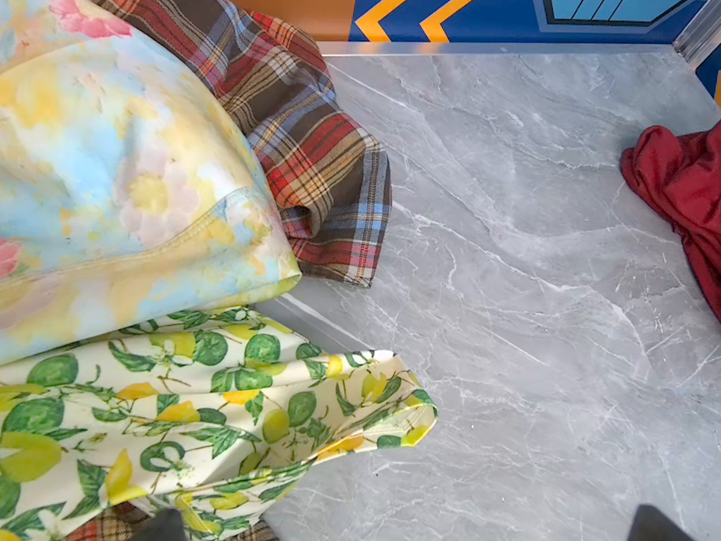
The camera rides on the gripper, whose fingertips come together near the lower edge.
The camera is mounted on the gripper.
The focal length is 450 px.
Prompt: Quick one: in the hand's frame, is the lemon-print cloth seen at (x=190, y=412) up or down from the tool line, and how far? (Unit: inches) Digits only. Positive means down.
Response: 3.5

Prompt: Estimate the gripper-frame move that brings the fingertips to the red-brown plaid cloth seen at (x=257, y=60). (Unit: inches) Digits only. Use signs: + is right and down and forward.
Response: -4.9, -2.6, 14.2

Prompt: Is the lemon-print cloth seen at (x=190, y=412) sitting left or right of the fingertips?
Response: left

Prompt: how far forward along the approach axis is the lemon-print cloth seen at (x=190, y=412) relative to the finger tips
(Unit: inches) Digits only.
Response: 5.2

